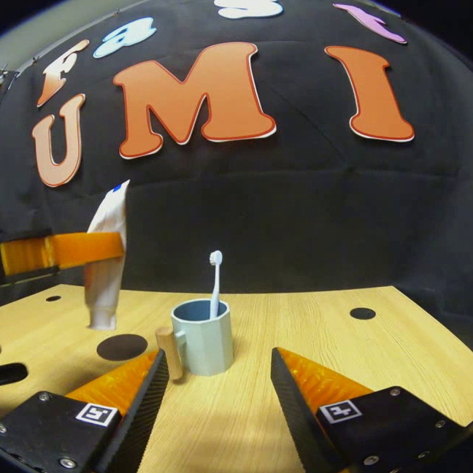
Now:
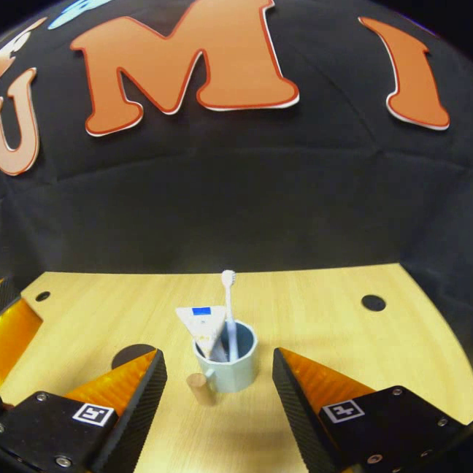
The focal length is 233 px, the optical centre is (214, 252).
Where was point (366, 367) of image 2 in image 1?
[352, 367]
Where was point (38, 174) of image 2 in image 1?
[74, 187]
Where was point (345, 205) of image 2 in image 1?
[328, 221]
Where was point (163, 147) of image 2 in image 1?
[175, 171]
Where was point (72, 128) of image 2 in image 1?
[108, 149]
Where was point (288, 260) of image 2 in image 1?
[280, 278]
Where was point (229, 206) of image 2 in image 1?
[225, 223]
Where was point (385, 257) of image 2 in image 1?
[376, 278]
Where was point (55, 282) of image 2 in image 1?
[68, 289]
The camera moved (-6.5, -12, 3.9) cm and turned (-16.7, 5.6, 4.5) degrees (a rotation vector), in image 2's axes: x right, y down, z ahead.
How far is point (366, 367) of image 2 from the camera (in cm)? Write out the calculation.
In image 1: (352, 367)
Lens distortion: too large to triangulate
Estimated depth ≈ 27.0 cm
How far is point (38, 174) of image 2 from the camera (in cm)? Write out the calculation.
In image 1: (74, 187)
Lens distortion: too large to triangulate
Estimated depth ≈ 42.5 cm
